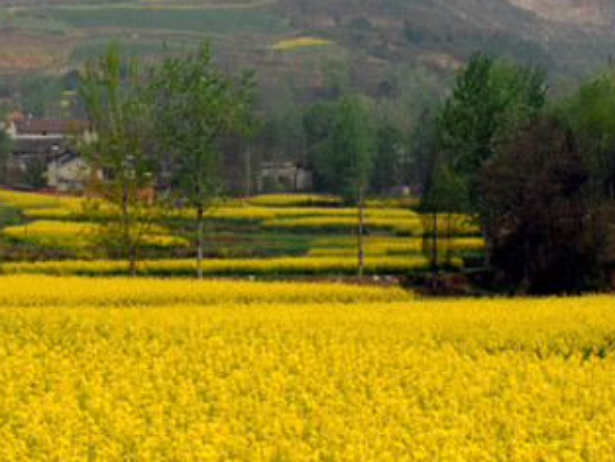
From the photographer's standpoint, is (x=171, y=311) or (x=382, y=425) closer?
(x=382, y=425)

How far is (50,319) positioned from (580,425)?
1840 cm

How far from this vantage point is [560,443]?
15862mm

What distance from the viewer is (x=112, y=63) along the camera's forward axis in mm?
56530

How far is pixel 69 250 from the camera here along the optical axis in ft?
226

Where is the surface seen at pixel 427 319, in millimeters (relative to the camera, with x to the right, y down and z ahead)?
(2917, 2153, 33855)

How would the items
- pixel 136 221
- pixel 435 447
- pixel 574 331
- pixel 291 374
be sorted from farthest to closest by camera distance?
pixel 136 221 > pixel 574 331 > pixel 291 374 > pixel 435 447

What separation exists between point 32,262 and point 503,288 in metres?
20.4

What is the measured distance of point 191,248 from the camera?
7206 centimetres

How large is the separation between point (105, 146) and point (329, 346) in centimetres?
3103

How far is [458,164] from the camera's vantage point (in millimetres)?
72426

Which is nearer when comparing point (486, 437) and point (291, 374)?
point (486, 437)

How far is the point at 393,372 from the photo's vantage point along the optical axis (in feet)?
74.1

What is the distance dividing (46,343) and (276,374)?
8.03m

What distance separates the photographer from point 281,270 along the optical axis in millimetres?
63033

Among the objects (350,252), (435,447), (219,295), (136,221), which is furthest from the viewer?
(350,252)

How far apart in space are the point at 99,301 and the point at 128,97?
17.9 metres

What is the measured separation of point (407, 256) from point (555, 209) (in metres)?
13.0

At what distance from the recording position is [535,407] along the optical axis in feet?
61.0

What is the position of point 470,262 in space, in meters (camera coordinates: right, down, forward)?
(7.86, 1.56, 66.90)

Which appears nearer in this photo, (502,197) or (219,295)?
(219,295)

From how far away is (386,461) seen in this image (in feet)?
48.0

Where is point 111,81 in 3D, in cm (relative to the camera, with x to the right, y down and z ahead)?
(-756, -585, 5532)
